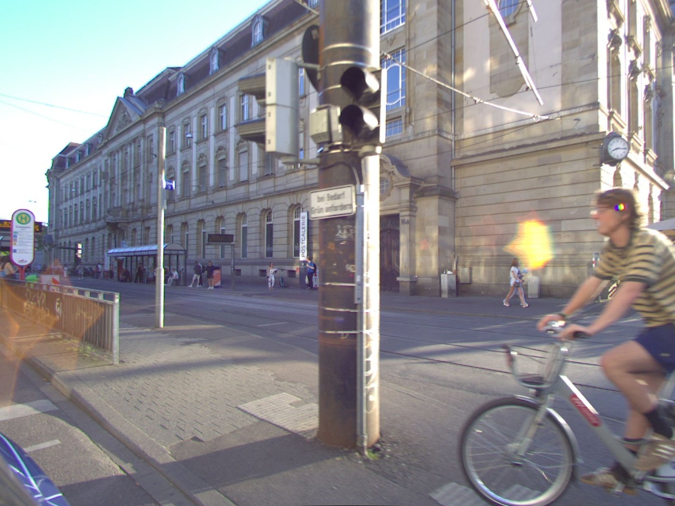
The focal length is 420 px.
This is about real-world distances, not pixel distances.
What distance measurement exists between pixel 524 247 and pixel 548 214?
1.61m

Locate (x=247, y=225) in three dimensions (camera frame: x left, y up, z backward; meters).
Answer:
(6.81, 2.00, -32.17)

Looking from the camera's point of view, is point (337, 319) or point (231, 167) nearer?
point (337, 319)

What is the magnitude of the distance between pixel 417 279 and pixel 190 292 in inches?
578

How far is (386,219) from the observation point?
21953mm

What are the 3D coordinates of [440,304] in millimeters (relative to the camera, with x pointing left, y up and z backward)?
(-3929, -1909, -15910)

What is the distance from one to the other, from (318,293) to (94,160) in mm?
51524

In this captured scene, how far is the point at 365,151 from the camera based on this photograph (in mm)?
3258

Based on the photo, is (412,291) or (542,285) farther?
(412,291)

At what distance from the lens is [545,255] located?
17.2 metres

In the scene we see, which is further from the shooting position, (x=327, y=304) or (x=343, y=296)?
(x=343, y=296)

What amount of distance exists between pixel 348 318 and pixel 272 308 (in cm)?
468

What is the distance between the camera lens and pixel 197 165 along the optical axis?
38.5 metres

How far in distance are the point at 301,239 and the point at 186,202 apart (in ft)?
59.2

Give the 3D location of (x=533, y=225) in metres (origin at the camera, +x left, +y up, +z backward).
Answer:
(-8.32, 1.12, -17.58)

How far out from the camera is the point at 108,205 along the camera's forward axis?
54623mm

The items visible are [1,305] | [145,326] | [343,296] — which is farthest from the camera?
[343,296]

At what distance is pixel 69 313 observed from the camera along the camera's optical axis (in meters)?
7.69

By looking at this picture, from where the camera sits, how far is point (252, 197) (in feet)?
104

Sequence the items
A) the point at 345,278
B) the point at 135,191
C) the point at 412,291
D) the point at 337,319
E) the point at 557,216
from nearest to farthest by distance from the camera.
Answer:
the point at 337,319 < the point at 557,216 < the point at 412,291 < the point at 345,278 < the point at 135,191

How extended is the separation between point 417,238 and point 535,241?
205 inches

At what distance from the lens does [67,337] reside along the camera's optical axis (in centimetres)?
753

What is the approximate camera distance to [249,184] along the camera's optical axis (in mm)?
32058
